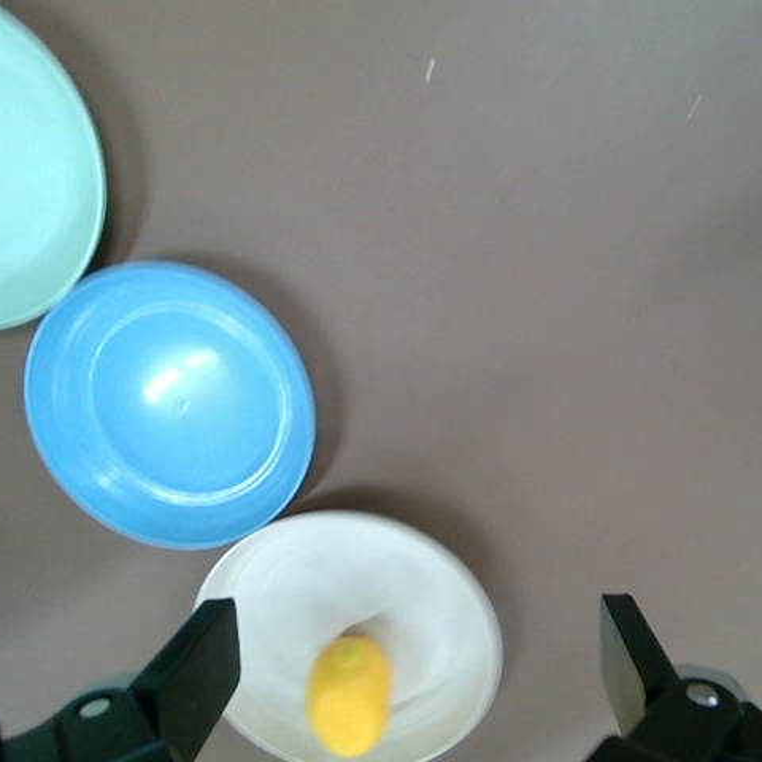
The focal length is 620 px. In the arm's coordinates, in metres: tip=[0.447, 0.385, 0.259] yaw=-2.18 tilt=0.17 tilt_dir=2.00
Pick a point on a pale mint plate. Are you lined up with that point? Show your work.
Pale mint plate: at (24, 146)
Where the gripper would land: (474, 370)
Error right in the picture ≈ -0.288 m
Error up in the picture ≈ 0.147 m
Picture right, in the arm's axes = (cos(yaw), sin(yaw)) = (cos(-2.18), sin(-2.18)) = (-0.572, -0.820)
Picture up, in the arm's axes = (-sin(yaw), cos(yaw)) = (0.820, -0.572)
Move = error right × picture right + error up × picture up = -0.288 × (-0.572, -0.820) + 0.147 × (0.820, -0.572) = (0.285, 0.152) m
New position = tip + move = (0.447, 0.385) + (0.285, 0.152) = (0.732, 0.537) m
Length of the move = √(0.285² + 0.152²) = 0.323 m
Lined up (within 0.02 m)? 0.323 ≥ 0.02, so no
